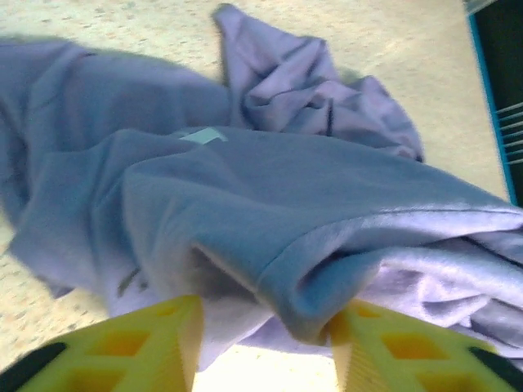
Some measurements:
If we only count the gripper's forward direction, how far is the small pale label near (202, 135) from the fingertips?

About 130 mm along the axis.

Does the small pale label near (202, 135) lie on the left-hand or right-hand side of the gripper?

It's left for the small pale label near (202, 135).

